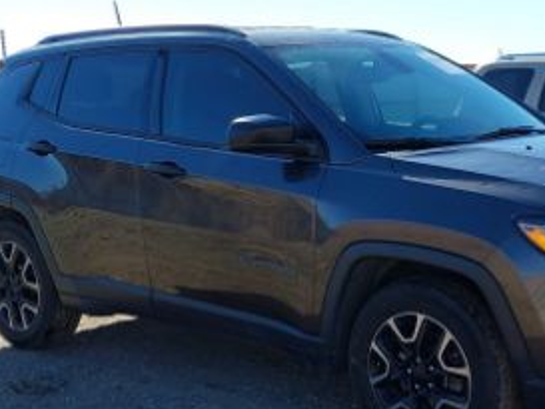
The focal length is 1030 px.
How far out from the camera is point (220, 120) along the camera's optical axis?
5136 mm

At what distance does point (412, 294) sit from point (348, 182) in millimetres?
574

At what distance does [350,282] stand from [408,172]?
0.55 meters

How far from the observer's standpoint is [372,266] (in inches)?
175

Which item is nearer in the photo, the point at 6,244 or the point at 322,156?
the point at 322,156

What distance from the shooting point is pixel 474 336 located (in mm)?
4060

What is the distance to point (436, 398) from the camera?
13.9 ft

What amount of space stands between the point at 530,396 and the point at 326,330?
3.36 ft

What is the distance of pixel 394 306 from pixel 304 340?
0.55 meters

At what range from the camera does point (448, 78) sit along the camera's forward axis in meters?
5.54

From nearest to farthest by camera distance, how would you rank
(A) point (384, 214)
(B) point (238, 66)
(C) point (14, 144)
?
(A) point (384, 214)
(B) point (238, 66)
(C) point (14, 144)

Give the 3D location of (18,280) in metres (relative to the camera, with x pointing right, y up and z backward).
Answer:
(-1.53, -0.47, -6.42)

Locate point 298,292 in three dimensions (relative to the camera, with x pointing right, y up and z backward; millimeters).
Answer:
(118, -398, -4672)

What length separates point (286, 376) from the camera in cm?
565

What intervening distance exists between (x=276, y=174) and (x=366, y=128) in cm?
46

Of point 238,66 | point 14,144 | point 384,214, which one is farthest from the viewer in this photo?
point 14,144

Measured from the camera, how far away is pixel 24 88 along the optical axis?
634 centimetres

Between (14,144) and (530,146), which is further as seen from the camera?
(14,144)

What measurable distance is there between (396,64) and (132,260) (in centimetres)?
171

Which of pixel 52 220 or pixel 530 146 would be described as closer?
pixel 530 146

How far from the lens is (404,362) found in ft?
14.2

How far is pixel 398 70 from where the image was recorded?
534 centimetres

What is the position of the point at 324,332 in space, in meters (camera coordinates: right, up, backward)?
(0.23, -0.57, -4.60)
